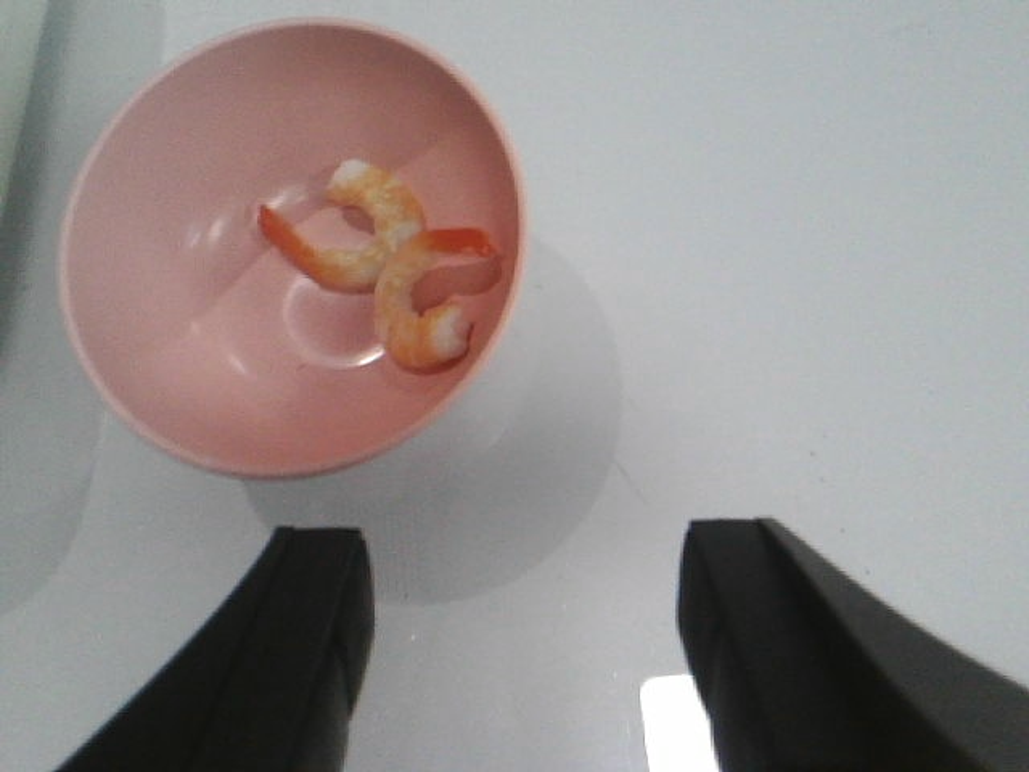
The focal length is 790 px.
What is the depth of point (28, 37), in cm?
30.0
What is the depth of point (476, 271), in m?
0.241
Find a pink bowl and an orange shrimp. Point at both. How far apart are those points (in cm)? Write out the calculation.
Pink bowl: pixel (251, 370), depth ≈ 26.3 cm
Orange shrimp: pixel (423, 341), depth ≈ 24.2 cm
Offset in the image plane ≈ 6.0 cm
Depth offset = 26.3 - 24.2 = 2.1 cm
Distance = √(offset in the image plane² + depth offset²) = √(6.0² + 2.1²) = 6.4 cm
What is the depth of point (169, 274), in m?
0.255
